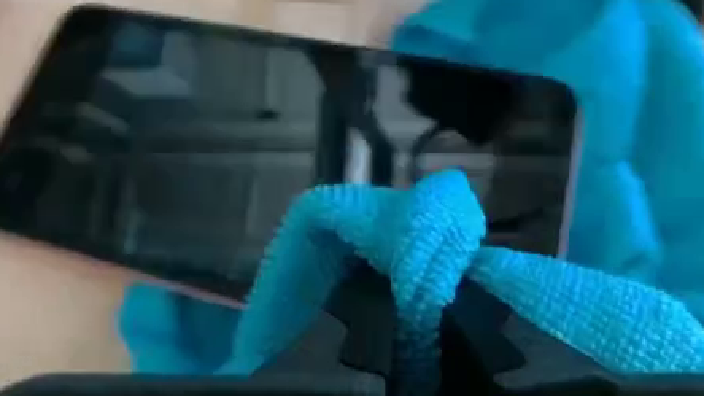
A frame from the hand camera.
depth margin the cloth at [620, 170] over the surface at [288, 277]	3 cm
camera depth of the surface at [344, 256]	9 cm
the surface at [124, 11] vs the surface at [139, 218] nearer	the surface at [139, 218]
